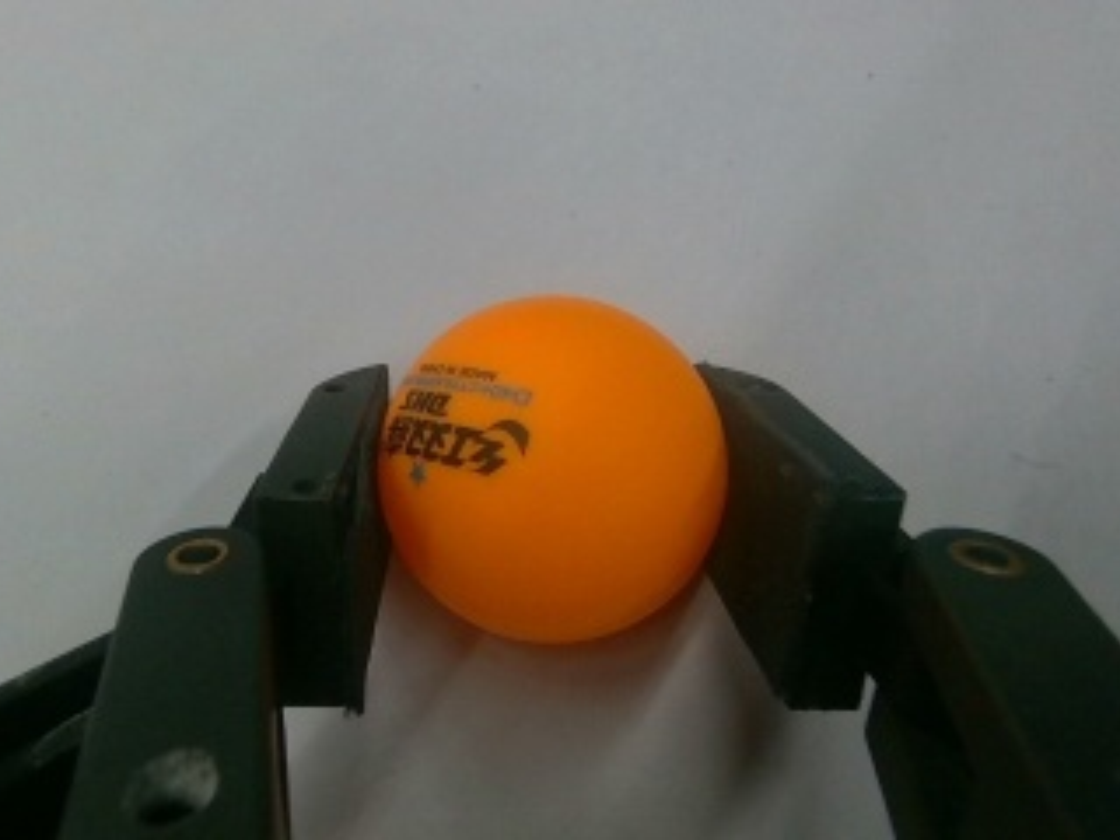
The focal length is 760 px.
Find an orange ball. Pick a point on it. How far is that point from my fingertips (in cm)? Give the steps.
Where the fingertips would meet: at (529, 433), depth ~ 11.2 cm
Orange ball: at (551, 446), depth ~ 6.4 cm
Forward = object depth - fingertip depth = 6.4 - 11.2 = -4.8 cm
Right of the fingertips ~ -0.2 cm
Down from the fingertips ~ 0.0 cm
Total distance = sqrt(forward**2 + right**2 + down**2) = sqrt((-4.8)**2 + (-0.2)**2 + 0.0**2) = 4.8 cm
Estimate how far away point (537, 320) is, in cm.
7.1
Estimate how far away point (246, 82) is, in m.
0.154
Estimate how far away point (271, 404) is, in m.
0.118
